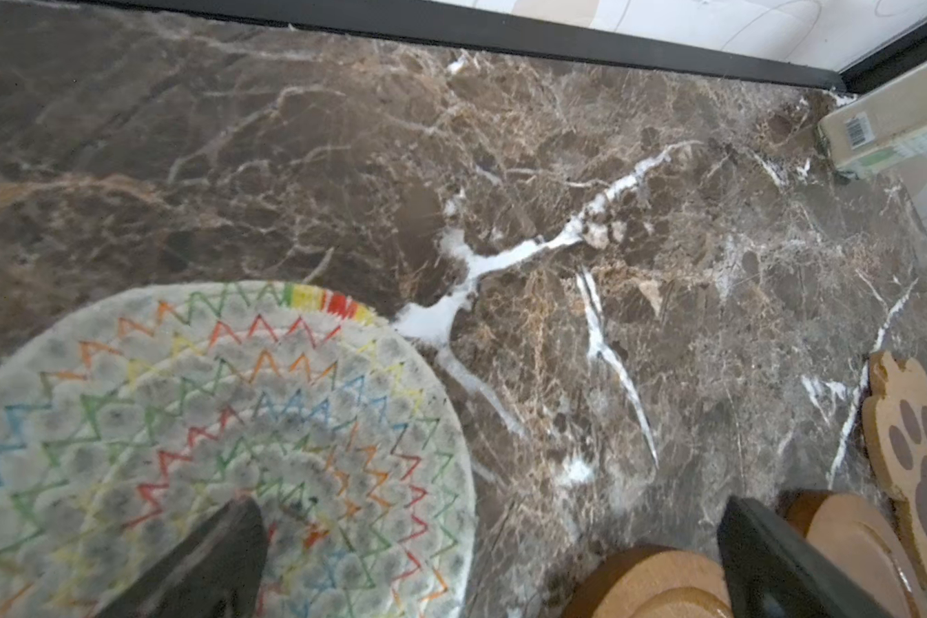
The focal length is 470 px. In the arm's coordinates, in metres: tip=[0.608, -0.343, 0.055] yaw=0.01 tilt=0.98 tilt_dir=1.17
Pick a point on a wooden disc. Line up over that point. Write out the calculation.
Wooden disc: at (648, 616)
Going straight down, the gripper lands at: (431, 520)
Gap right in the image ≈ 0.073 m
Gap up in the image ≈ -0.028 m
Image right, in the arm's axes = (cos(yaw), sin(yaw)) = (cos(0.01), sin(0.01)) = (1.000, 0.010)
Image up, in the arm's axes = (-sin(yaw), cos(yaw)) = (-0.010, 1.000)
Move = gap right × image right + gap up × image up = 0.073 × (1.000, 0.010) + (-0.028) × (-0.010, 1.000) = (0.073, -0.027) m
Goal = tip + move = (0.608, -0.343) + (0.073, -0.027) = (0.681, -0.370) m
Length of the move = √(0.073² + (-0.027)²) = 0.078 m
Lined up before moving (within 0.02 m)? 0.078 ≥ 0.02, so no
